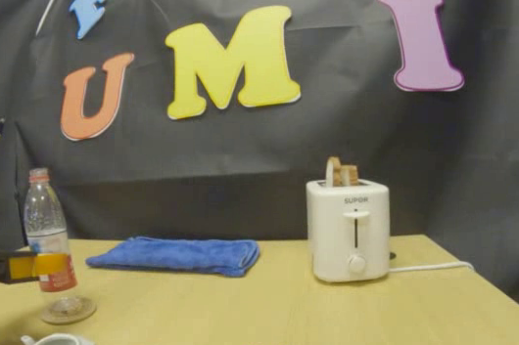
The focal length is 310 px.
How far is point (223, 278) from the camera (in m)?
0.537
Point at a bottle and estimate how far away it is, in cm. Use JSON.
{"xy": [42, 207], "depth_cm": 34.3}
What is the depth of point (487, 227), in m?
0.562
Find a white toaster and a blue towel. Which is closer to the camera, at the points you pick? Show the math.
White toaster: at (347, 207), depth ≈ 44.3 cm
Blue towel: at (160, 254), depth ≈ 60.0 cm
Comparison: 44.3 < 60.0
Answer: white toaster
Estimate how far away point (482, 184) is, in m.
0.549
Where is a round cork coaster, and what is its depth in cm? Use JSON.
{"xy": [69, 310], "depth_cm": 38.2}
